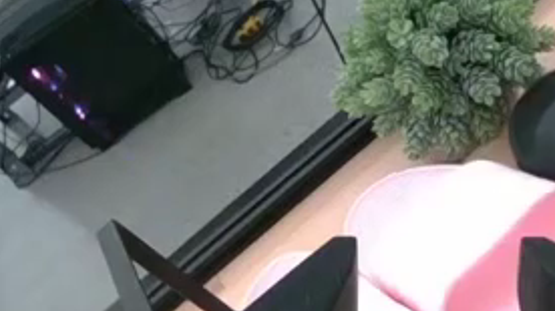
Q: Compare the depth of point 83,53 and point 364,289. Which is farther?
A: point 83,53
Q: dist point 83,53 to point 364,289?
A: about 2.33 m
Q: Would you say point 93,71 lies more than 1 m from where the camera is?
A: yes
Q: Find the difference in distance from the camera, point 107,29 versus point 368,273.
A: about 2.14 m
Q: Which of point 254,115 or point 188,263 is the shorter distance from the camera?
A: point 188,263
